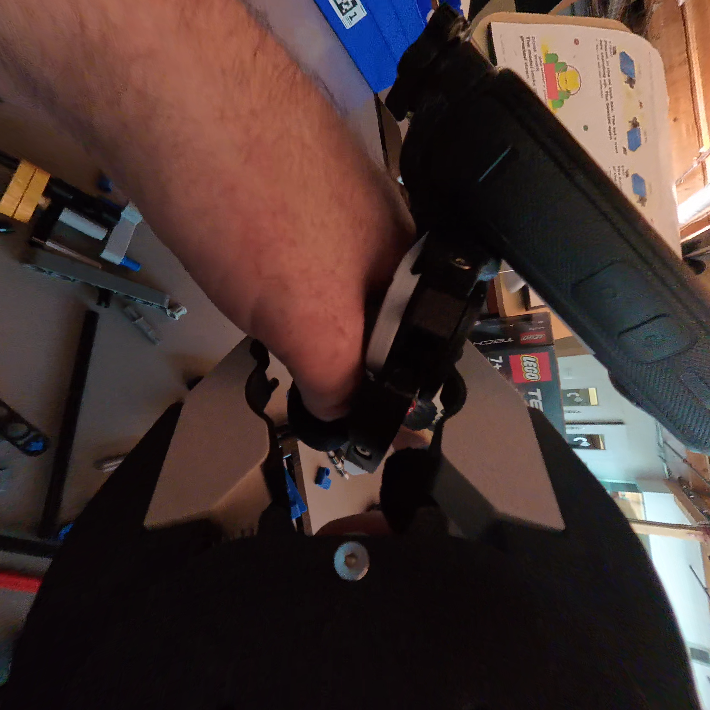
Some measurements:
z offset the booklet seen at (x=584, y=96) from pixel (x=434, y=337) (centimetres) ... 24.3
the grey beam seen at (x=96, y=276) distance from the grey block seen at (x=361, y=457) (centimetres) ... 14.7
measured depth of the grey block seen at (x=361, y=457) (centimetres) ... 11.2
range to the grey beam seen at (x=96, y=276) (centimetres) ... 13.9
